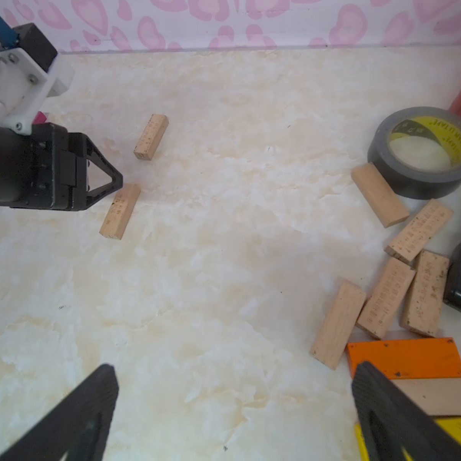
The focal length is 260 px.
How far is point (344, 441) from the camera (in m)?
0.22
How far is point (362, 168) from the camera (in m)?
0.32
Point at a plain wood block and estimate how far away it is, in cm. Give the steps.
Location: (390, 210)
Opposite edges: (361, 166), (398, 222)
Apparent size = √((398 - 361)² + (222 - 166)²) = 67 px
Physical size ≈ 7.7 cm
Depth = focal length × physical size / apparent size = 260 × 7.7 / 67 = 29.9 cm
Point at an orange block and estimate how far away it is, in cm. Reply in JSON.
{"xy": [408, 359], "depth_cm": 22.5}
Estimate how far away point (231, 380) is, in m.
0.26
